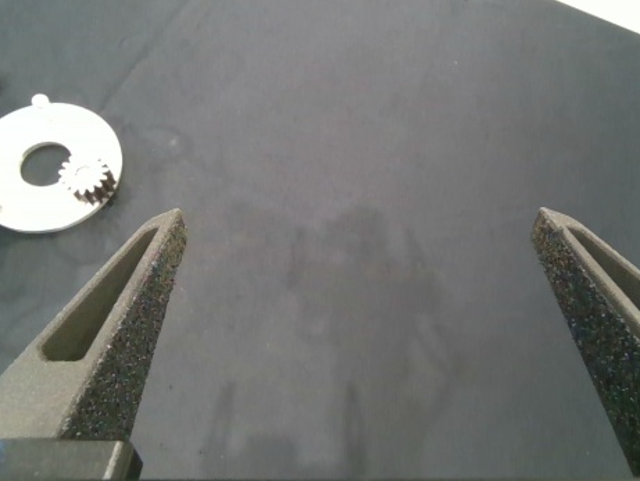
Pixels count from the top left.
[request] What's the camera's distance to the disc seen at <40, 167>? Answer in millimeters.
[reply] Its depth is about 438 millimeters.
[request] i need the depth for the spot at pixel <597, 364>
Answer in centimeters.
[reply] Looks like 9.5 centimeters.
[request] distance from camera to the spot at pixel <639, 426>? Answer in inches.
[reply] Somewhere near 3.2 inches.
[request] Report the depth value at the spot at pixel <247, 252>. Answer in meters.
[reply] The depth is 0.431 meters.
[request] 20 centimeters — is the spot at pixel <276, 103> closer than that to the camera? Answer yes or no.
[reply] No
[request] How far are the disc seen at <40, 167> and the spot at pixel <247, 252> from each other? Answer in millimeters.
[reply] Roughly 221 millimeters.
